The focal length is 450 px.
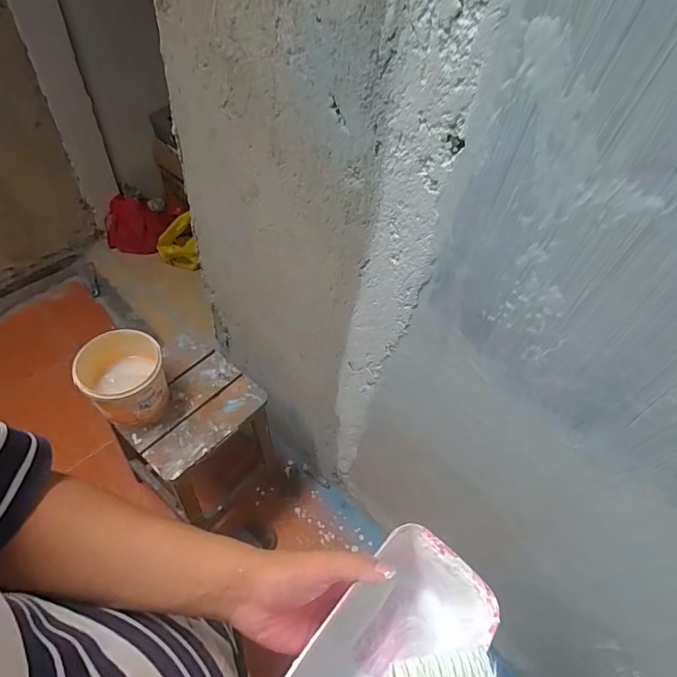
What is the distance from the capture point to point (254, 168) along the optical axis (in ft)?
2.787

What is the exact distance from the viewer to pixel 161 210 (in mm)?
1931

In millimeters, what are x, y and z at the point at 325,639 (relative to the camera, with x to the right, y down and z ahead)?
(-11, 259, 389)

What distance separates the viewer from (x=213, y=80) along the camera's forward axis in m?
0.794

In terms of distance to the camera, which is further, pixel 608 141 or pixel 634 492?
pixel 634 492

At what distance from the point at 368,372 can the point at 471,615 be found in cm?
55.9

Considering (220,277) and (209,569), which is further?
(220,277)

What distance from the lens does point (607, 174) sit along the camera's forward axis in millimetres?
427

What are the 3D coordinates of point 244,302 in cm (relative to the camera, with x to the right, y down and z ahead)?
(-25.8, -10.0, 124.7)

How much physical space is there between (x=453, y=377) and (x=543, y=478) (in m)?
0.216

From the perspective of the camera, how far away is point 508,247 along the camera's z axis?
55.0 centimetres

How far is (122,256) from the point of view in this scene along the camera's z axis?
1.843 metres

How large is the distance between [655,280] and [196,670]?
21.29 inches

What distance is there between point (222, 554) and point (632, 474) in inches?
21.10

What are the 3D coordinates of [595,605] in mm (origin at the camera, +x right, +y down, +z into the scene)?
(451, 467, 794)

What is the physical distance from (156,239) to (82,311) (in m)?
0.417

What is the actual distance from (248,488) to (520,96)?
1.279m

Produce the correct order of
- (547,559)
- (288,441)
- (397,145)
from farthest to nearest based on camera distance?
1. (288,441)
2. (547,559)
3. (397,145)

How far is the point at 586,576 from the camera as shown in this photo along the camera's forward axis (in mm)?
764

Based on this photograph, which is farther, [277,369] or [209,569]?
[277,369]

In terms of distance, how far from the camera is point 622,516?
0.661 meters

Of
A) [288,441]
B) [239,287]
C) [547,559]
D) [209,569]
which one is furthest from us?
[288,441]

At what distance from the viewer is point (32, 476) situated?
0.355m
